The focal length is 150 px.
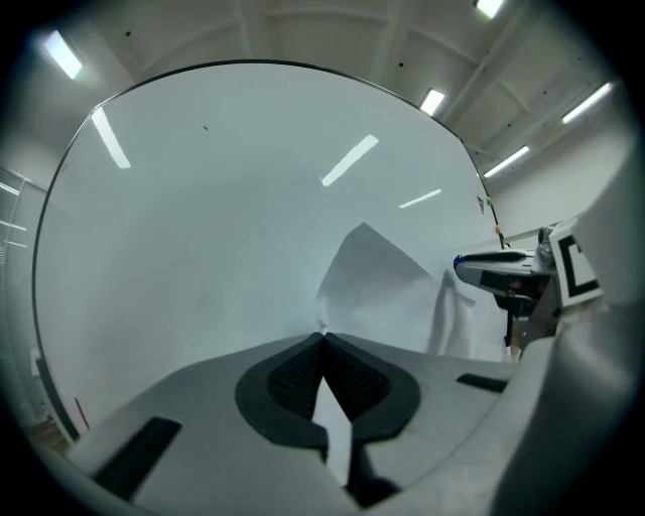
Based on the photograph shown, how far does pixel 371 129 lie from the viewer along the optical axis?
0.21m

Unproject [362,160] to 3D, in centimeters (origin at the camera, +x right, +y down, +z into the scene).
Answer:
(5.6, -13.5, 18.8)

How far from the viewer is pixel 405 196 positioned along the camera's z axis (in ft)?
0.62

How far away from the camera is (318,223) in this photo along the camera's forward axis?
6.04 inches

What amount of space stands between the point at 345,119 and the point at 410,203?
181 mm

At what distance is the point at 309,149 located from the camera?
172 mm

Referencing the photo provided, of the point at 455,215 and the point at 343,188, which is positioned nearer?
the point at 343,188

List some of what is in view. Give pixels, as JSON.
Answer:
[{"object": "paper", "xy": [383, 283]}]

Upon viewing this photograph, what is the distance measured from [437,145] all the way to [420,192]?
249mm

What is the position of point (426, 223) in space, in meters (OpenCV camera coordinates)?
(0.152, -0.050, 0.193)

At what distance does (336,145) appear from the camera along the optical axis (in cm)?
18.4

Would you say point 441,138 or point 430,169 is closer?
point 430,169

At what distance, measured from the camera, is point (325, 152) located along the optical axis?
17.6 cm

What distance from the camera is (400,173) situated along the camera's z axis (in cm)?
19.9

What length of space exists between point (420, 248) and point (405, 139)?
23.5cm

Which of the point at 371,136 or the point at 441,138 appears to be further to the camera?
the point at 441,138

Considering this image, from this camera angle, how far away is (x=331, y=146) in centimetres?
18.1

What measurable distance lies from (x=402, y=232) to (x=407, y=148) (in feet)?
0.63
